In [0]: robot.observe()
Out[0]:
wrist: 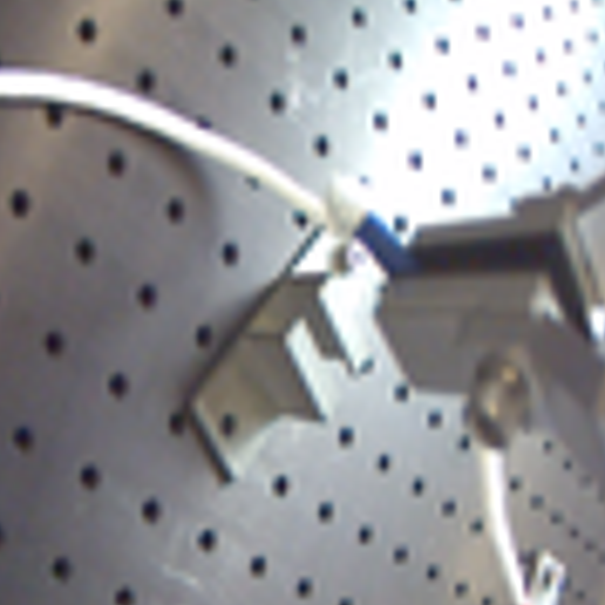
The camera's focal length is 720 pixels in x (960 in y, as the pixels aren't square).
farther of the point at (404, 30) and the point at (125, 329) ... the point at (404, 30)
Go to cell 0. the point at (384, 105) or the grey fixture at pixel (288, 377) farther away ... the point at (384, 105)
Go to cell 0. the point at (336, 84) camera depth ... 29.4 cm
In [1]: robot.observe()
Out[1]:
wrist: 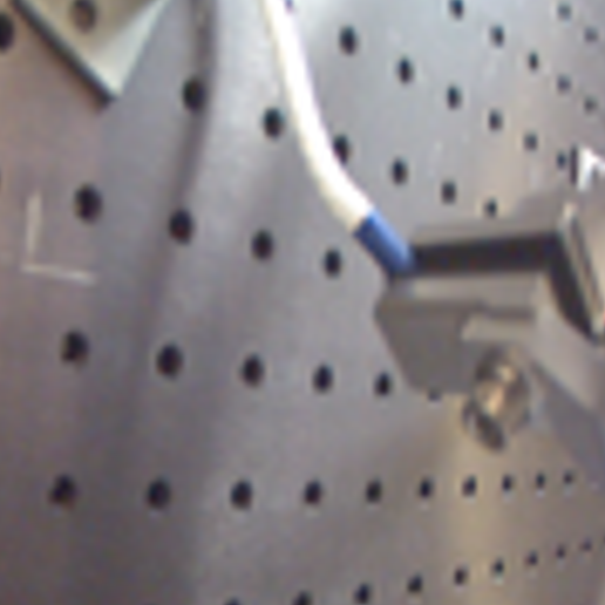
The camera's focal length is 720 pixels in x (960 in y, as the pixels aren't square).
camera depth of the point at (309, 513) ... 20.4 cm
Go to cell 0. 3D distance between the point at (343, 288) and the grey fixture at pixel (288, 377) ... 2.9 cm
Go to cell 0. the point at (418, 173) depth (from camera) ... 31.7 cm
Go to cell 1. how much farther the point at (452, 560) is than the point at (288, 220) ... 5.3 cm
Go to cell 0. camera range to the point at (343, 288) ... 24.3 cm
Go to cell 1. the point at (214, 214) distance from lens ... 18.0 cm
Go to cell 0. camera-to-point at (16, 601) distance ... 20.5 cm
